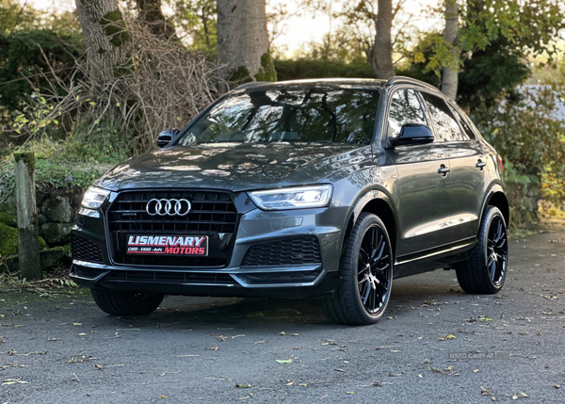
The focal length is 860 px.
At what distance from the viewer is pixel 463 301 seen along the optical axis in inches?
298

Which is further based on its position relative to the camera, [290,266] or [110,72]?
[110,72]

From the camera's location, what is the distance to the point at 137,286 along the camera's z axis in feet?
18.6

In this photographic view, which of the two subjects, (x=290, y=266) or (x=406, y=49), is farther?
(x=406, y=49)

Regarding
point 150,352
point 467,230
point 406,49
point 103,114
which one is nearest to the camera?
point 150,352

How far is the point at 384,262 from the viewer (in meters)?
6.27

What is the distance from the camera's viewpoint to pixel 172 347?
530 centimetres

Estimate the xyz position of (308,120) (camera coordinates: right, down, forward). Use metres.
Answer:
(0.20, -0.64, 6.71)

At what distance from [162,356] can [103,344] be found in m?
0.58

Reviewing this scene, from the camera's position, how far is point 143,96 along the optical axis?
10.9 meters

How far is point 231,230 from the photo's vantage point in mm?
5410

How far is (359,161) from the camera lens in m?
6.04

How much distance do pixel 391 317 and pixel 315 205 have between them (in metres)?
1.49

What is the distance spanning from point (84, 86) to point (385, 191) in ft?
19.8

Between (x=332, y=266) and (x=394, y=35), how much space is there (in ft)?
50.4

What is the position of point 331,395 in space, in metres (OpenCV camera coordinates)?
(0.24, 0.95, 4.20)

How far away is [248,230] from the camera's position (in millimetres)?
5375

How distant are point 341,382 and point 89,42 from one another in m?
7.77

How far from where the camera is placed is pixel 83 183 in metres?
8.80

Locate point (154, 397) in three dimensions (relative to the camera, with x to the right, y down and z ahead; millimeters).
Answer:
(-617, 947, 4152)

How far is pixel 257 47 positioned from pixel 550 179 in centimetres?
705

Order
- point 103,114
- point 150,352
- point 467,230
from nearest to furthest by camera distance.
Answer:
point 150,352, point 467,230, point 103,114
